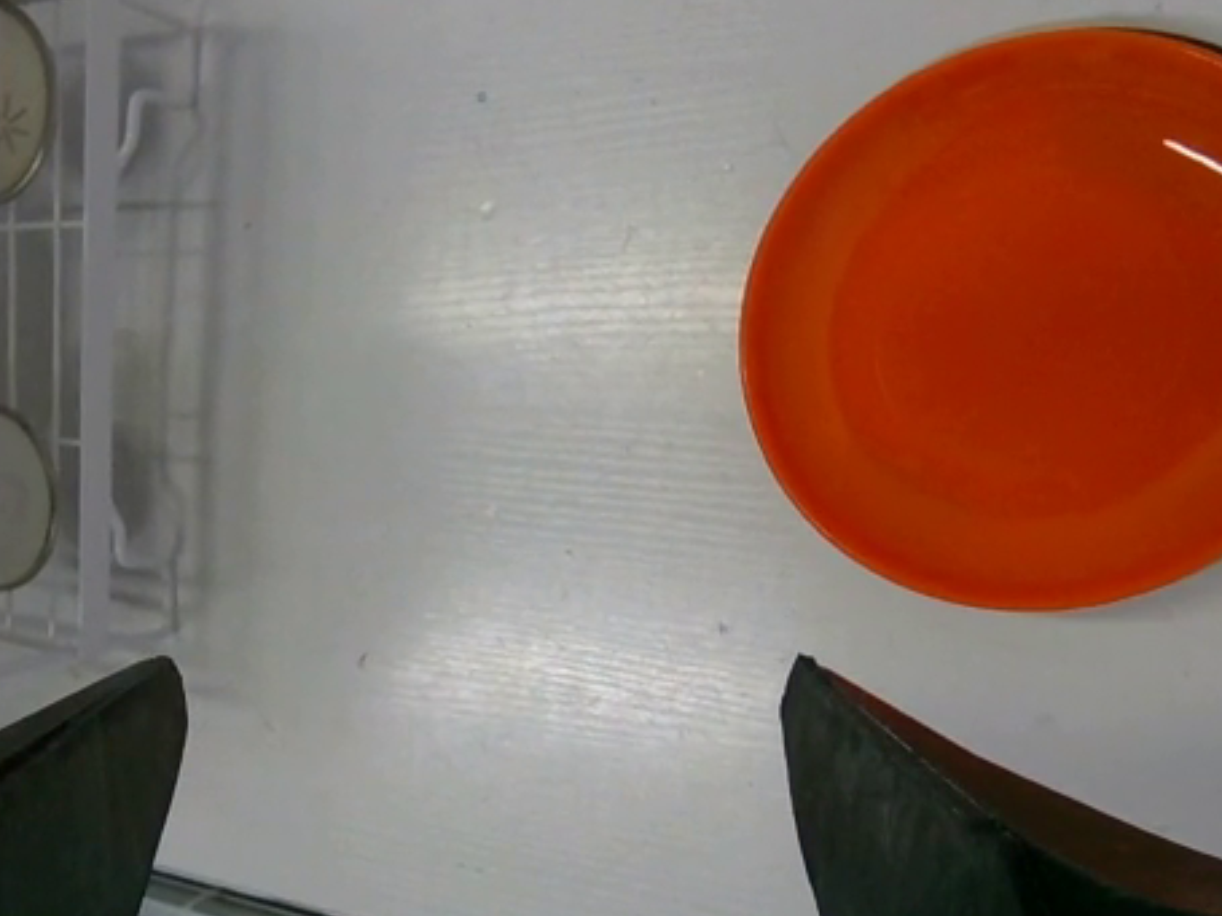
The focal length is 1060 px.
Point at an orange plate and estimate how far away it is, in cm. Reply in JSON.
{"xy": [1046, 334], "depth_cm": 29.1}
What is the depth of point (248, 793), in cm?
45.5
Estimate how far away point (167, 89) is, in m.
0.437
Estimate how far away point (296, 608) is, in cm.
43.3
